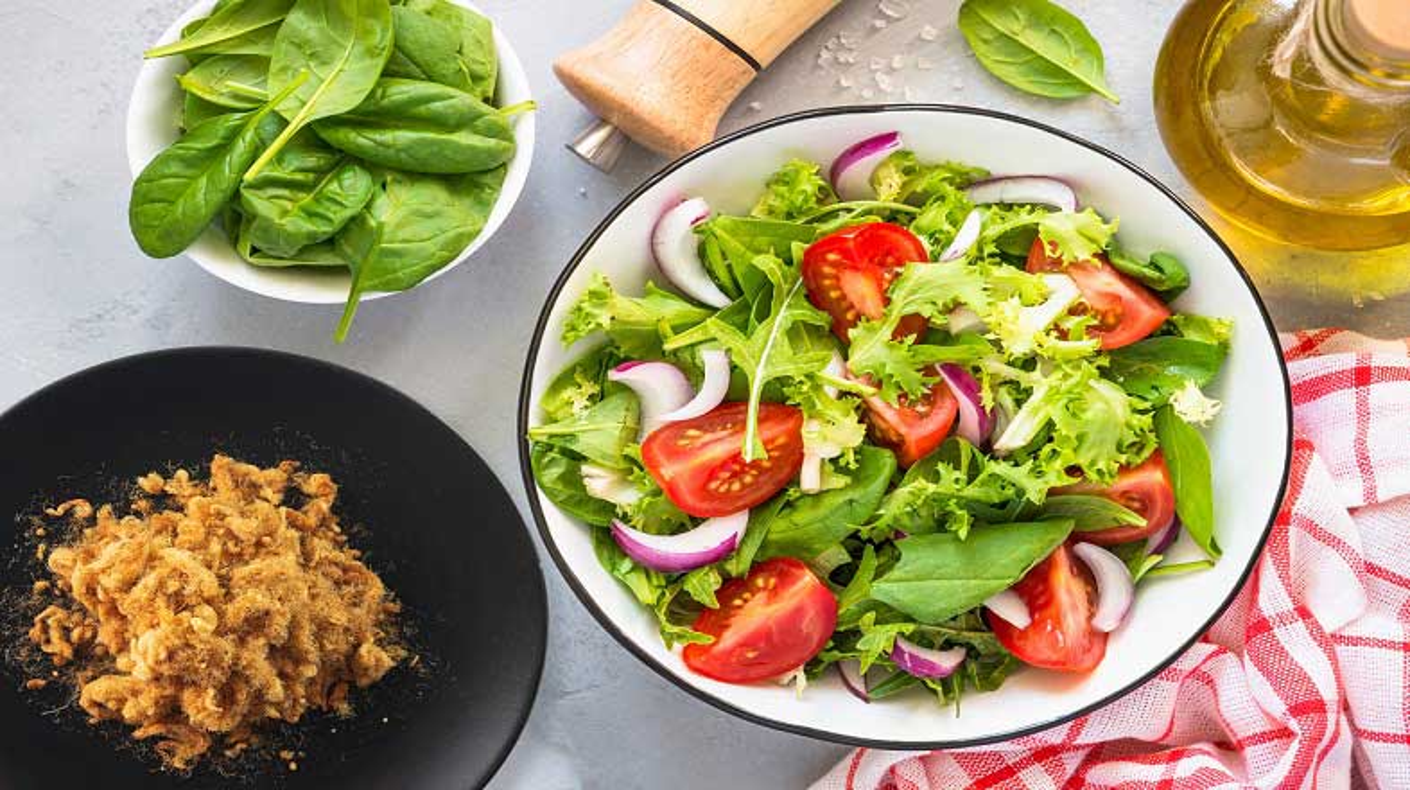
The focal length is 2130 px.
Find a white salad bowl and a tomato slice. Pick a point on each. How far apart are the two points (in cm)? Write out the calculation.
White salad bowl: at (1143, 230), depth ≈ 70.2 cm
Tomato slice: at (722, 460), depth ≈ 67.3 cm
Difference across the image ≈ 15.8 cm
Depth difference = 70.2 − 67.3 = 2.9 cm
Distance = √(difference across the image² + depth difference²) = √(15.8² + 2.9²) = 16.1 cm
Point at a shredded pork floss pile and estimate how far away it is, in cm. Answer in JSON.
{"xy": [214, 607], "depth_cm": 71.9}
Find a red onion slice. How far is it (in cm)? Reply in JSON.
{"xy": [682, 544], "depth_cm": 68.5}
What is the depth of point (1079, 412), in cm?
66.4
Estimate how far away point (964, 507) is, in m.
0.68
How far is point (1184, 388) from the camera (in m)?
0.69
